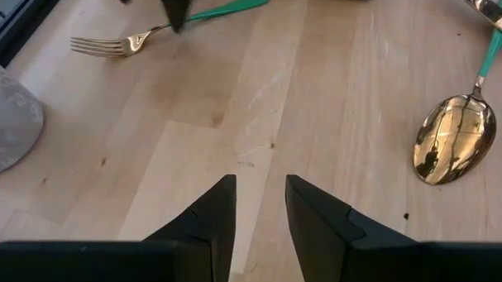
1. I need the distance between the fingertips and the gold spoon near [451, 139]. Reply in plain English.
Right now, the gold spoon near [451, 139] is 0.148 meters from the gripper tips.
